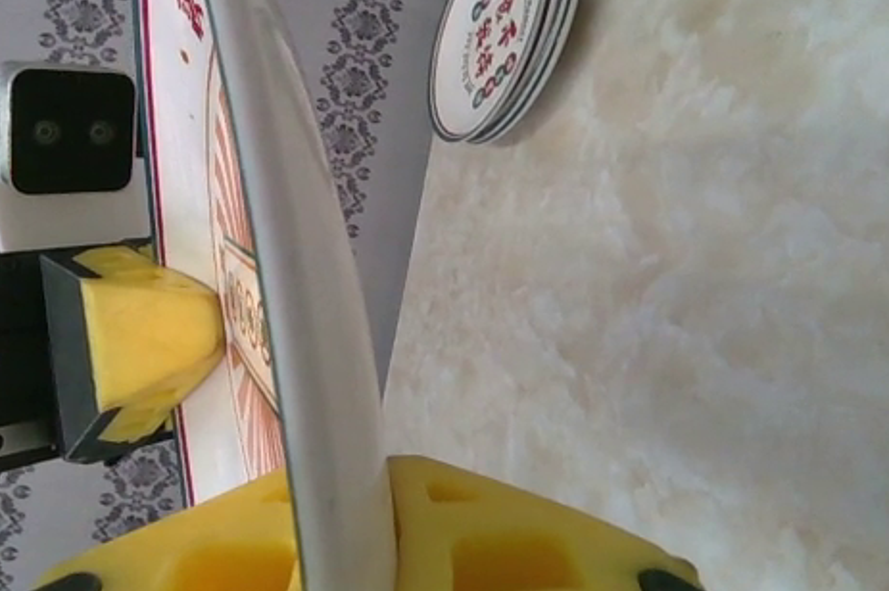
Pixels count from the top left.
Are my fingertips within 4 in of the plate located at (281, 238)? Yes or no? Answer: yes
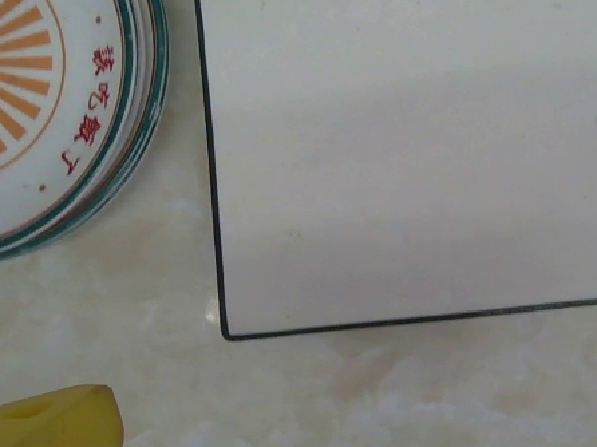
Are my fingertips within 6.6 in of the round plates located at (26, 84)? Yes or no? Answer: no
